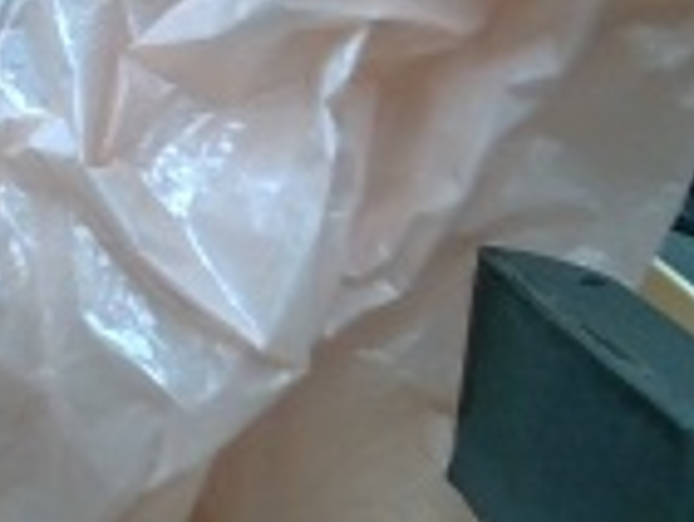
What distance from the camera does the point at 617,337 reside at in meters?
0.09

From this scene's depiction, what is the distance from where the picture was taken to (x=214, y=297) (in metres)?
0.09

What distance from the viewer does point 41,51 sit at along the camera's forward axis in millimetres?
97

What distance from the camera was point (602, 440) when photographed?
91 mm

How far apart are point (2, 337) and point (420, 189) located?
46 millimetres

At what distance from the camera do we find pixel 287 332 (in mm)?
95

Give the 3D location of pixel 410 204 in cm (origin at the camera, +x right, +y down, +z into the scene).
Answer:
(0.6, -0.6, 11.5)

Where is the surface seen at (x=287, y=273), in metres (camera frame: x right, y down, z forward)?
(-0.006, 0.001, 0.096)

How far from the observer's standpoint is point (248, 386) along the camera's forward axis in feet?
0.31

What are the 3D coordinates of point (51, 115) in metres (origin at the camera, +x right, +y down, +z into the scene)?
(-0.027, -0.013, 0.095)

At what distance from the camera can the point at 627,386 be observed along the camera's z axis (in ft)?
0.29

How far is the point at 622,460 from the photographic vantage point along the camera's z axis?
8.8cm

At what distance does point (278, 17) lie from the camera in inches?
3.91
